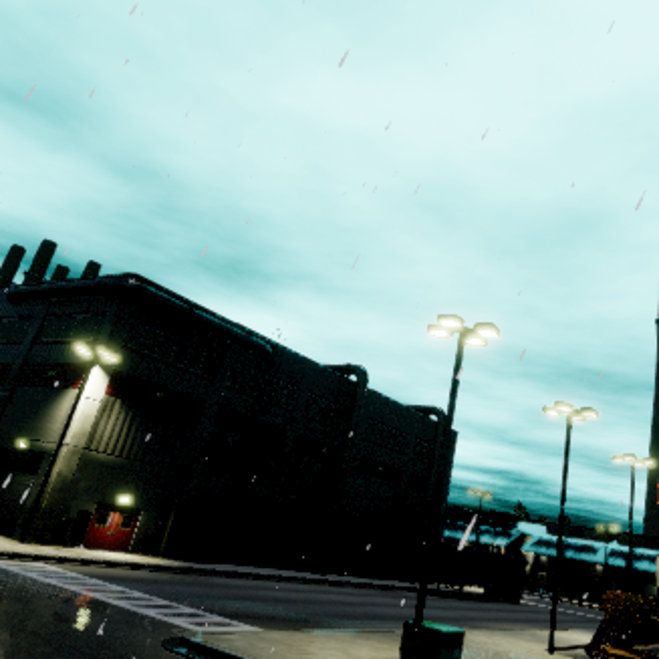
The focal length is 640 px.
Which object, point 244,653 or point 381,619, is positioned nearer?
point 244,653

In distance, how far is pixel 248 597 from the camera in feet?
103

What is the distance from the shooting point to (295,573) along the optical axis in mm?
47822

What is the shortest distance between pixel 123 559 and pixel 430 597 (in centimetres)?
2436

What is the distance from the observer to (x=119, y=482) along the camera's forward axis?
132 ft

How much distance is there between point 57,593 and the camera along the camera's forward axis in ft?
78.2

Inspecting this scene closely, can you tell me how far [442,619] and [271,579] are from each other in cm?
1144

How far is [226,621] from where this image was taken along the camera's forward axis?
23.4 m

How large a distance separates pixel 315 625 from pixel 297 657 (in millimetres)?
8808

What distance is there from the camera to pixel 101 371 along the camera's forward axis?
128ft

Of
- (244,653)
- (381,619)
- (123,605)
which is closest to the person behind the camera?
(244,653)

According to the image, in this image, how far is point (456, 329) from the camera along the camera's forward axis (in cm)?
2133

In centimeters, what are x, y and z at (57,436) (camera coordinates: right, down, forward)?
(-1414, 561, 3904)

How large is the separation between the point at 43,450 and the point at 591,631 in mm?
34165

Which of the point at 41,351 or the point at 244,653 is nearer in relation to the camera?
the point at 244,653

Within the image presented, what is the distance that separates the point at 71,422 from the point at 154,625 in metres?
20.0

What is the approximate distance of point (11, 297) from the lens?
46569 millimetres

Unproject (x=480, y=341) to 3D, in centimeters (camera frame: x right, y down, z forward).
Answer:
(535, 42, 2162)

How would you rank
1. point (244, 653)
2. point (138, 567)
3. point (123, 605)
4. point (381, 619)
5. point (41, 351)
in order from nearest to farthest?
1. point (244, 653)
2. point (123, 605)
3. point (381, 619)
4. point (138, 567)
5. point (41, 351)

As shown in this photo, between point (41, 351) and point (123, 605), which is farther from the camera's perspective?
point (41, 351)

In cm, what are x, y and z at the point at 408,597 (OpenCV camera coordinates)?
(611, 1866, 4691)

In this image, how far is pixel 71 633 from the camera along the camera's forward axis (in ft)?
58.4

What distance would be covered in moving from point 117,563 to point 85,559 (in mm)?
1753
